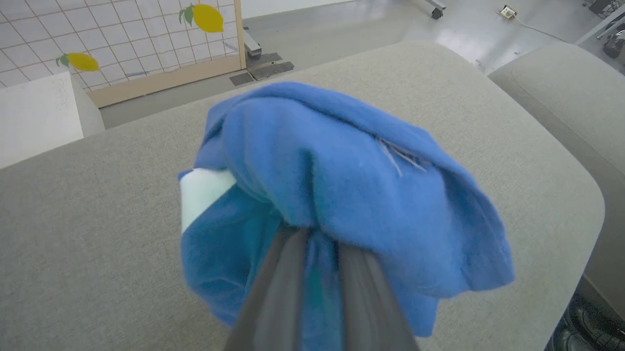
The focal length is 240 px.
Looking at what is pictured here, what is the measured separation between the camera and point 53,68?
1.762 feet

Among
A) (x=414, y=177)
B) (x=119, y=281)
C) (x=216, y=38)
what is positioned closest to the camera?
(x=414, y=177)

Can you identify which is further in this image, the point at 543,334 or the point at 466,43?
the point at 466,43

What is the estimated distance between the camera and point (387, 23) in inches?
48.79

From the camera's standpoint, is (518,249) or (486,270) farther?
(518,249)

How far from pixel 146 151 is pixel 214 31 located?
1.955ft

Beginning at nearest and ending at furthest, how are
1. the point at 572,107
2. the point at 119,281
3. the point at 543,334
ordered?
the point at 119,281 < the point at 543,334 < the point at 572,107

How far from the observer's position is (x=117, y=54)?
23.60 inches

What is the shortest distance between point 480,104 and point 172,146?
499 mm

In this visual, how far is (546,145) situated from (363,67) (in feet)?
1.182

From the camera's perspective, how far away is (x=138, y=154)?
25.7cm

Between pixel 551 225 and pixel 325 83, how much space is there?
383mm

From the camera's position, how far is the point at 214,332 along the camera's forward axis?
184 mm

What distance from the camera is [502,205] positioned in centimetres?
30.9

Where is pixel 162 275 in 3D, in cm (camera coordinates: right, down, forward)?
(-12.9, 9.4, 19.7)

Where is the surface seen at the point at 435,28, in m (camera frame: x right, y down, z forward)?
(0.691, -0.775, 1.307)

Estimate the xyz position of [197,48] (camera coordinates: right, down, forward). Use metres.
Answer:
(-0.352, -0.357, 0.711)

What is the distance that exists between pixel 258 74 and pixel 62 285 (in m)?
0.809

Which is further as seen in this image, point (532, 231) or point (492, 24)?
point (492, 24)

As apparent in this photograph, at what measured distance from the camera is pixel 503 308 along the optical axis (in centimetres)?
24.1

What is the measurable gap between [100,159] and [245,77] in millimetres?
679

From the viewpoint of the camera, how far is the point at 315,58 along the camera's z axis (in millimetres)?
987

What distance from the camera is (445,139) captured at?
35.2cm
